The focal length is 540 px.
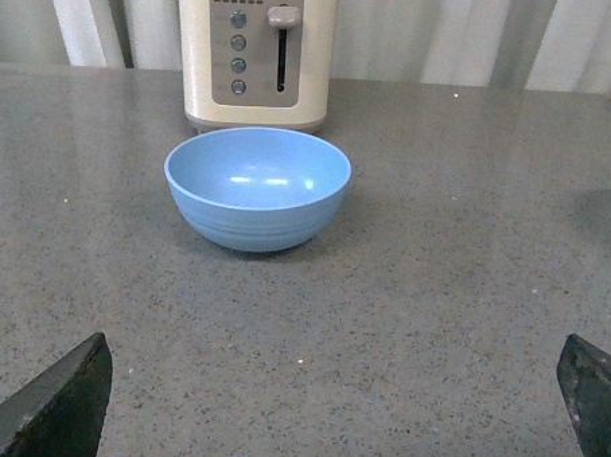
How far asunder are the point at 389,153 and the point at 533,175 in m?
0.142

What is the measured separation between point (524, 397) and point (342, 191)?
0.171m

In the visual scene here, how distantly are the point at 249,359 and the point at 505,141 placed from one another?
0.442 metres

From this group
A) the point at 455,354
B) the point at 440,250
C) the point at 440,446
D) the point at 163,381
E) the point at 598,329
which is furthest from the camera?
the point at 440,250

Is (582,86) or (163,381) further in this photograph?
(582,86)

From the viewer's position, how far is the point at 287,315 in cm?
33.4

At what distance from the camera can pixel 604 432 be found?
8.9 centimetres

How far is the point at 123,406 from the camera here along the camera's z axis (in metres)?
0.264

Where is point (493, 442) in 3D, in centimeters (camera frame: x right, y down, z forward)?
(9.2, 10.5, 26.3)

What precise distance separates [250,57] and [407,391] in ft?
1.161

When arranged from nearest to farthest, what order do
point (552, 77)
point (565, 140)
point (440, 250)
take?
point (440, 250) < point (565, 140) < point (552, 77)

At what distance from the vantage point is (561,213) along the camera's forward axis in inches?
18.57

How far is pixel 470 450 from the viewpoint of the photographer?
25.8cm

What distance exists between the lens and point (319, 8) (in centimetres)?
49.5

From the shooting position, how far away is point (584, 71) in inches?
31.68

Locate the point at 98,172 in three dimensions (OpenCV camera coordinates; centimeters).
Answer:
(-19.1, -5.2, 48.8)

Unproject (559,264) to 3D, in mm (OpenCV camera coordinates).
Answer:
(187, 26, 403)

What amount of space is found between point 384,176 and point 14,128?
0.399 metres

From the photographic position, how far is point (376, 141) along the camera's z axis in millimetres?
594

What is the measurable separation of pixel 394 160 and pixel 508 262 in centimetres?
18.8

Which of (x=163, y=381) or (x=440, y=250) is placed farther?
(x=440, y=250)

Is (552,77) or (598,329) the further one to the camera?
(552,77)

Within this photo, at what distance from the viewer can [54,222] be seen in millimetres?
409
